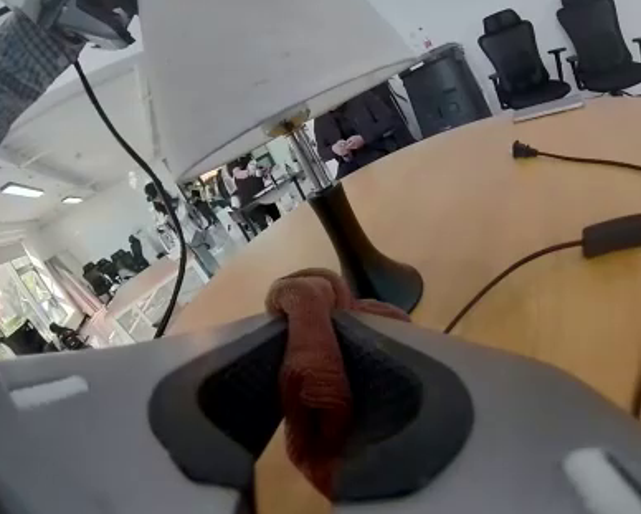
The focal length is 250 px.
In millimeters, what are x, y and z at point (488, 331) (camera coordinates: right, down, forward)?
(118, 59, 163)

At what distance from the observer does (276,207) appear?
271.0 cm

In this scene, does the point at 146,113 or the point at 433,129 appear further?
the point at 146,113

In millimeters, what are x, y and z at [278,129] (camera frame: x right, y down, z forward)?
(-33, -95, 170)

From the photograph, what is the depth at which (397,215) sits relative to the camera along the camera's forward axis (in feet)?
1.205

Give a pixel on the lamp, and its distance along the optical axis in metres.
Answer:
(258, 48), 0.083 metres

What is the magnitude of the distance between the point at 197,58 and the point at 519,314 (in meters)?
0.258

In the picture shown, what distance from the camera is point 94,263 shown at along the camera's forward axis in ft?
12.564

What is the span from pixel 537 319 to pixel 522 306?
16mm

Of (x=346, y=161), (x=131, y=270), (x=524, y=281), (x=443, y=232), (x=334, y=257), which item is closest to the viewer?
(x=524, y=281)

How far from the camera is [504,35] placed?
3.773 feet

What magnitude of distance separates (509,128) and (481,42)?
190.0cm

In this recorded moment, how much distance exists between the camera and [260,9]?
0.078m

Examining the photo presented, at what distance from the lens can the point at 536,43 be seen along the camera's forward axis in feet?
3.493

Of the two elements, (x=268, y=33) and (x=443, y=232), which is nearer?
(x=268, y=33)

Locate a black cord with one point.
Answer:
(617,235)

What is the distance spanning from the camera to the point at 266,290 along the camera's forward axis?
378mm

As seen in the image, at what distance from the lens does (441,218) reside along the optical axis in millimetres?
297

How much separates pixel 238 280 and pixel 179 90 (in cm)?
39.3
